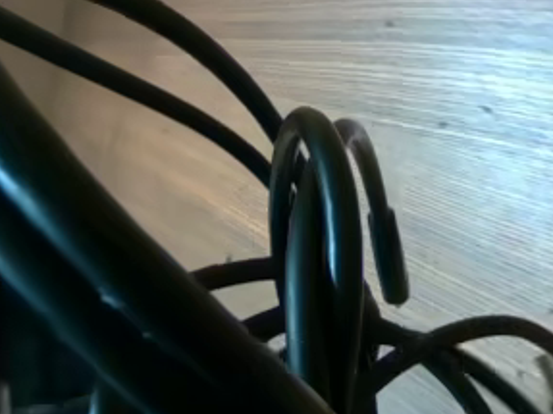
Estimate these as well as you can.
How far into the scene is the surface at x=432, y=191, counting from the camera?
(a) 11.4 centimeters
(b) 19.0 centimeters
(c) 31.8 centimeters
(c) 31.8 centimeters
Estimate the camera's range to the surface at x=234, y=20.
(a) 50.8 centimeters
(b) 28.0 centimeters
(a) 50.8 centimeters
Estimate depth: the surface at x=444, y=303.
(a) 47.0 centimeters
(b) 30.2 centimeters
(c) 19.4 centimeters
(b) 30.2 centimeters
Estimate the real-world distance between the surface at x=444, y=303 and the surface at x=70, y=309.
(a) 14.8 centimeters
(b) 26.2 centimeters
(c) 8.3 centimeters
(b) 26.2 centimeters
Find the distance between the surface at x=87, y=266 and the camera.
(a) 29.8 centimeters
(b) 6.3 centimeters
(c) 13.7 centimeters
(b) 6.3 centimeters
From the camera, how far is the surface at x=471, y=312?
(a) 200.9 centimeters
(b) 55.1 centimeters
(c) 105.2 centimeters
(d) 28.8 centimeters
(d) 28.8 centimeters
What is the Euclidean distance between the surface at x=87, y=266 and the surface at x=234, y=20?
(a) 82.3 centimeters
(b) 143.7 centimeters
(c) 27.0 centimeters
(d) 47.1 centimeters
(d) 47.1 centimeters
